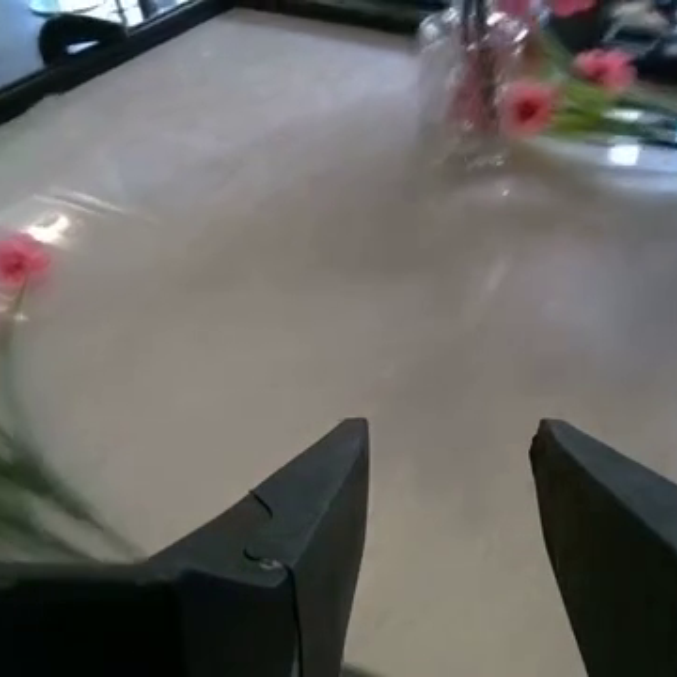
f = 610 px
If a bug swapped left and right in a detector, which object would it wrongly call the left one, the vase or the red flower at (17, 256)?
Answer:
The vase
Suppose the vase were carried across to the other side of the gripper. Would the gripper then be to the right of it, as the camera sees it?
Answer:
Yes
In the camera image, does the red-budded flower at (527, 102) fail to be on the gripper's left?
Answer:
Yes
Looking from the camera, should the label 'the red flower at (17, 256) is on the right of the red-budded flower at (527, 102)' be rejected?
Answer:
Yes
